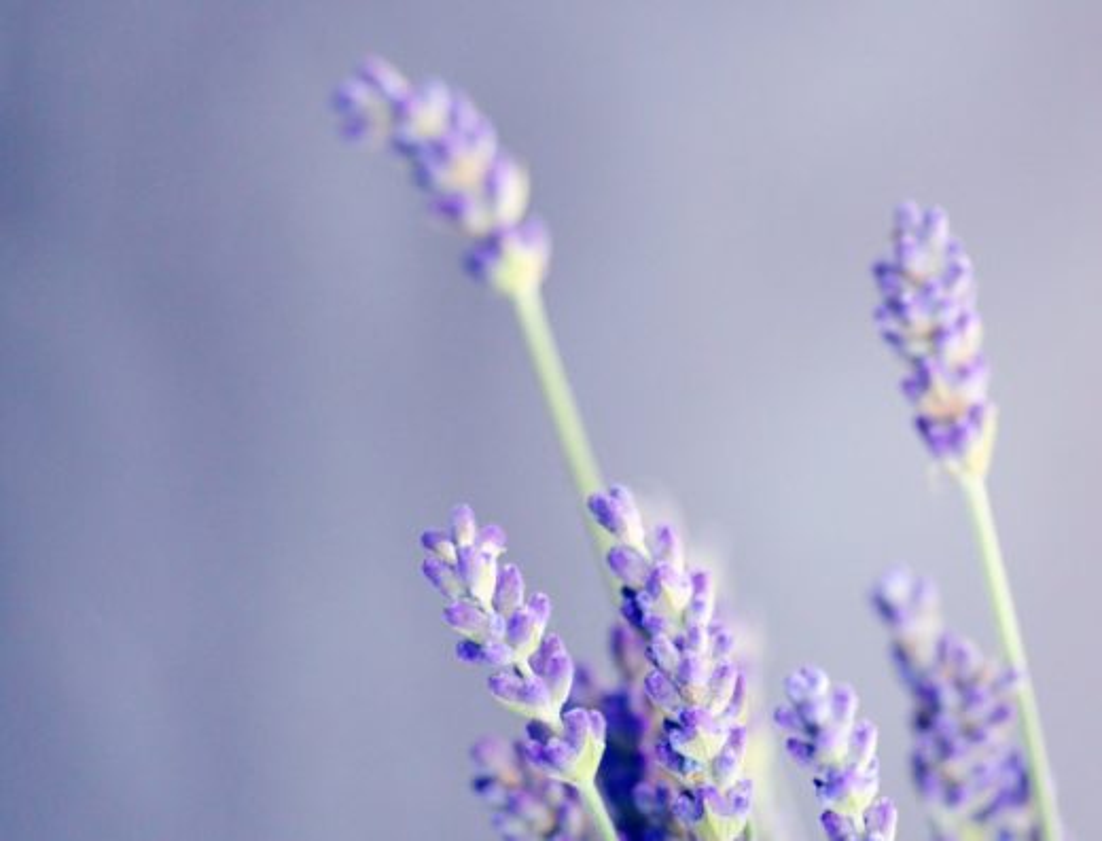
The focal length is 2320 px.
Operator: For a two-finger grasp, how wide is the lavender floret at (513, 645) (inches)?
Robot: Roughly 0.5 inches.
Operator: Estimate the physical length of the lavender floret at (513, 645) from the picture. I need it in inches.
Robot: 1.6 inches end to end.
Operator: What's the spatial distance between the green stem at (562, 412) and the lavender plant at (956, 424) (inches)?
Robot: It's about 2.2 inches.
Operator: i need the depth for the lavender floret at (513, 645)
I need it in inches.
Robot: Around 12.4 inches.
